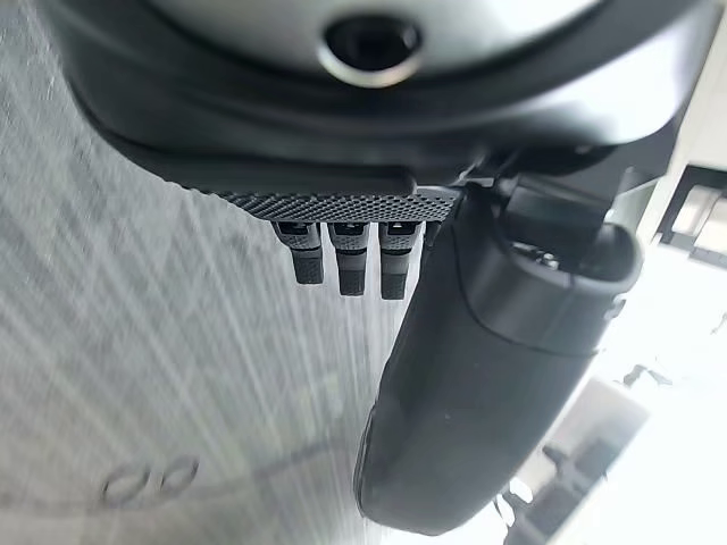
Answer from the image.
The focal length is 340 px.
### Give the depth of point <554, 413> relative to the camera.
6.7 centimetres

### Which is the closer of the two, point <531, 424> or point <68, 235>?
point <531, 424>

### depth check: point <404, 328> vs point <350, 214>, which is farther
point <350, 214>

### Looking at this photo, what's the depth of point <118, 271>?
52.2 centimetres

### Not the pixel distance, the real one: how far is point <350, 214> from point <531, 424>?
6.8 centimetres

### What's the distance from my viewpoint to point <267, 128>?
5.1 centimetres

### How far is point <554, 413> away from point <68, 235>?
62.1 centimetres

